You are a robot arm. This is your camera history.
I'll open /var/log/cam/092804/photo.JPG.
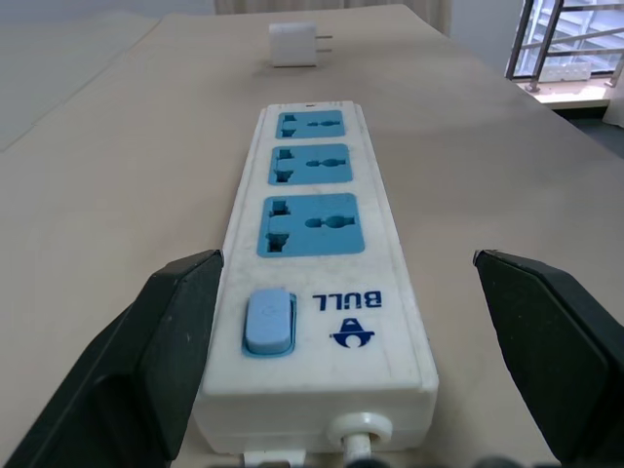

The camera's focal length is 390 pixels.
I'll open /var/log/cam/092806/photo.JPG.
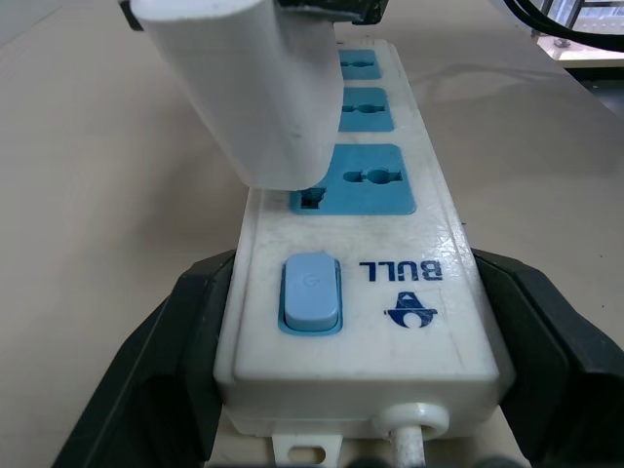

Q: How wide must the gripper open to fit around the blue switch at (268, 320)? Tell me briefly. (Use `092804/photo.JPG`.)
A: roughly 1.3 centimetres
